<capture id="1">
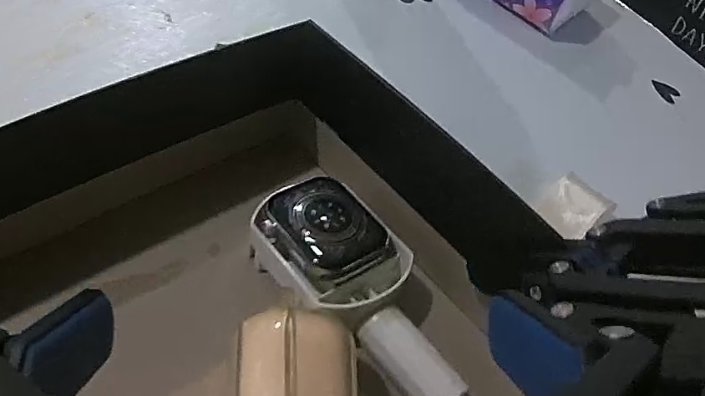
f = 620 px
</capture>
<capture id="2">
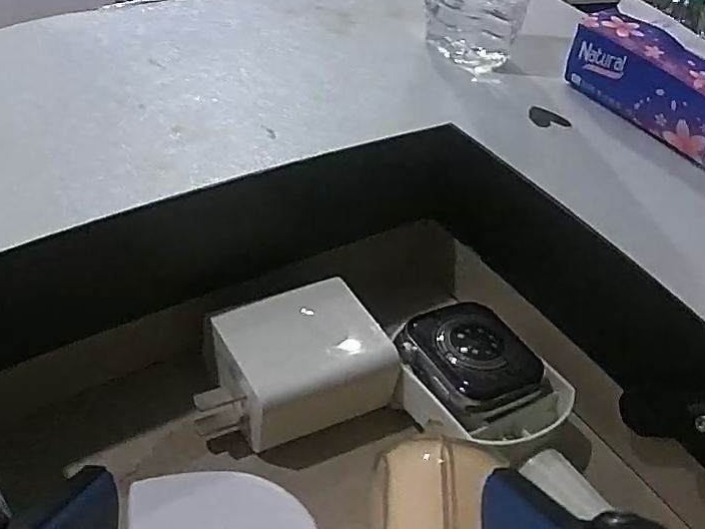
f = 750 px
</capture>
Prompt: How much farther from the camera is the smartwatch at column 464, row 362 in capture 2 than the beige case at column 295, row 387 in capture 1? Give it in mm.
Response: 57

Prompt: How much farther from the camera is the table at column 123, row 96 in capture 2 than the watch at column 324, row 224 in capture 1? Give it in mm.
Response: 161

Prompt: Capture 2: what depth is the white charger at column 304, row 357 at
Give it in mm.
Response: 230

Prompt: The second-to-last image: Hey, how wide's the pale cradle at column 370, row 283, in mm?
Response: 61

